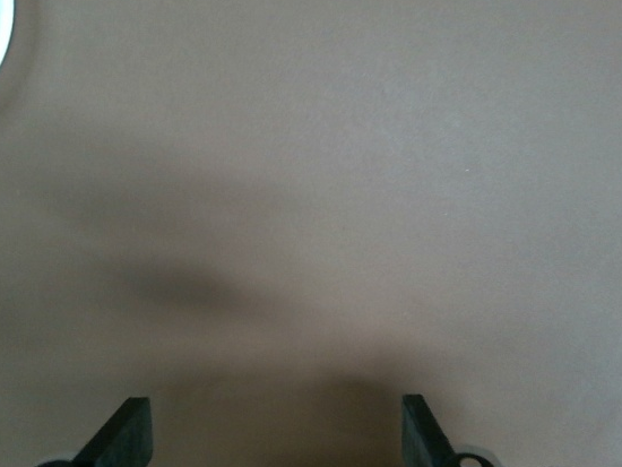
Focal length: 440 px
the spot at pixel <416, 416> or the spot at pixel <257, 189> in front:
spot at pixel <416, 416>
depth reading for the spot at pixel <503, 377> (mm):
308
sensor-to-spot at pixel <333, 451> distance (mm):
310
